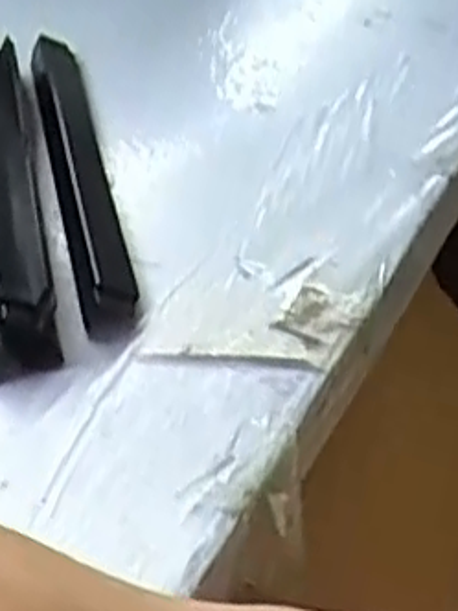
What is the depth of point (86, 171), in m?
0.469
